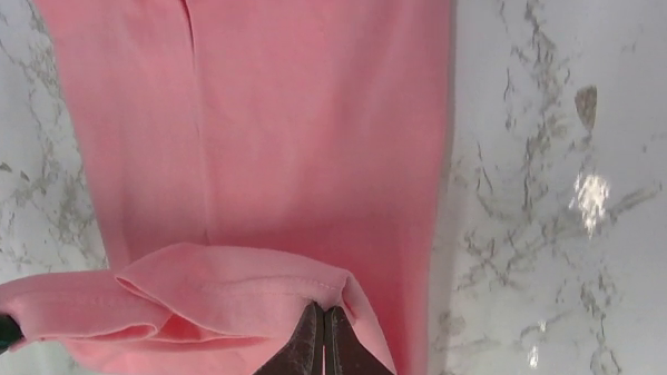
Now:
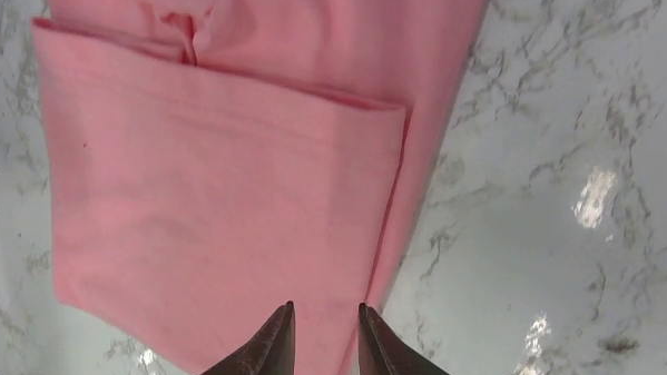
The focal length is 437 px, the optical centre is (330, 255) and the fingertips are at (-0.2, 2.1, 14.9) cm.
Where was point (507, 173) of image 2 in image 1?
[501, 330]
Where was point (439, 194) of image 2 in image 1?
[444, 341]
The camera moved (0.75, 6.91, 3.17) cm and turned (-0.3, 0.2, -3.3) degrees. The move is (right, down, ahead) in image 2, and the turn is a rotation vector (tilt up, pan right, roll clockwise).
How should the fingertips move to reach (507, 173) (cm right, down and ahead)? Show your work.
Same point in image 1: (501, 330)
Lens distortion: small
Corrected for the turn = (501, 330) rotated by (0.3, -0.2, 3.3) degrees = (495, 337)
Parallax in y = 337 - 173 = 164 px
Pixels from centre = 337 - 255 = 82 px
Depth = (focal length * move down - pixels from centre * move ahead) / parallax = (437 * 6.91 - 82 * 3.17) / 164 = (3019.67 - 259.94) / 164 = 2759.73 / 164 = 16.8 cm
Right of the camera = (x - centre x) * depth / focal length = (507 - 330) * 16.8 / 437 = 6.8 cm
Down from the camera = (y - centre y) * depth / focal length = (173 - 255) * 16.8 / 437 = -3.2 cm
From the fingertips = (right, down, depth) - fingertips = (6.8, -3.2, 16.8) - (-0.2, 2.1, 14.9) = (7.0, -5.3, 1.9) cm
Would the fingertips close on that exact spot? no
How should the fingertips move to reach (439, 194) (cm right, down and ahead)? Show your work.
Same point in image 1: (444, 341)
Lens distortion: small
Corrected for the turn = (444, 341) rotated by (0.3, -0.2, 3.3) degrees = (437, 345)
Parallax in y = 345 - 194 = 151 px
Pixels from centre = 345 - 255 = 90 px
Depth = (focal length * move down - pixels from centre * move ahead) / parallax = (437 * 6.91 - 90 * 3.17) / 151 = (3019.67 - 285.3) / 151 = 2734.37 / 151 = 18.1 cm
Right of the camera = (x - centre x) * depth / focal length = (439 - 330) * 18.1 / 437 = 4.5 cm
Down from the camera = (y - centre y) * depth / focal length = (194 - 255) * 18.1 / 437 = -2.5 cm
From the fingertips = (right, down, depth) - fingertips = (4.5, -2.5, 18.1) - (-0.2, 2.1, 14.9) = (4.7, -4.6, 3.2) cm
Would the fingertips close on that exact spot? no
